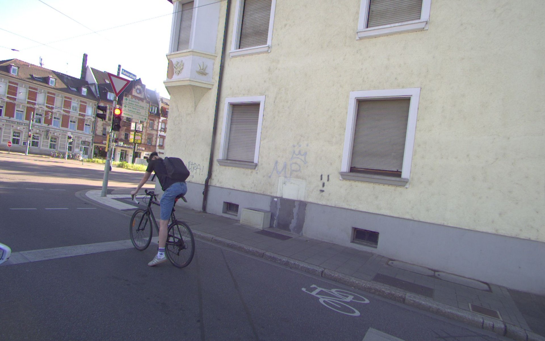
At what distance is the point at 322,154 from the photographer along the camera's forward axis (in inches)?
281

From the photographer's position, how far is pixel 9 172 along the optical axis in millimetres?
13897

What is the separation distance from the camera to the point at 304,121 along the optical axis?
24.3 feet

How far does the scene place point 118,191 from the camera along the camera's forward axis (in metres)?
11.9

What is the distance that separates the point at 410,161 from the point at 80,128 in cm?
6128

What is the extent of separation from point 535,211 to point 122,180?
19690 millimetres

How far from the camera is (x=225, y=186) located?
28.7 ft

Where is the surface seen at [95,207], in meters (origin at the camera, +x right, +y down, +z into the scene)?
(-5.32, 0.82, 8.35)

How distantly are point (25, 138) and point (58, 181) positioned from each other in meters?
45.0

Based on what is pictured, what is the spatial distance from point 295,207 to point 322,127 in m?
2.13

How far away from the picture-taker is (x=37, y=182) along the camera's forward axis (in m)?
11.7

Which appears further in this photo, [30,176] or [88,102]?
[88,102]

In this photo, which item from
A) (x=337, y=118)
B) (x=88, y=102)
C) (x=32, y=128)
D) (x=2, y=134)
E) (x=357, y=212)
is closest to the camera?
(x=357, y=212)

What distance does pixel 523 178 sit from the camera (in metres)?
5.12

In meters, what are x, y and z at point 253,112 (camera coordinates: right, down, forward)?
(-0.61, -1.90, 8.47)

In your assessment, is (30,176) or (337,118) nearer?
(337,118)

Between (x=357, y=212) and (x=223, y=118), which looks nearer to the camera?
(x=357, y=212)

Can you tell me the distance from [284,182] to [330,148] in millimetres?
1524

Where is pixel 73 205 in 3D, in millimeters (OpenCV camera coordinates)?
(-5773, 766, 8071)

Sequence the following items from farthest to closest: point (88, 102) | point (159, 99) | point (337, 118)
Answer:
point (159, 99)
point (88, 102)
point (337, 118)

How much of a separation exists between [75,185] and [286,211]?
10653 millimetres

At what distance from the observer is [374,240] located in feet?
29.1

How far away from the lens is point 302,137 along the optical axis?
7451 mm
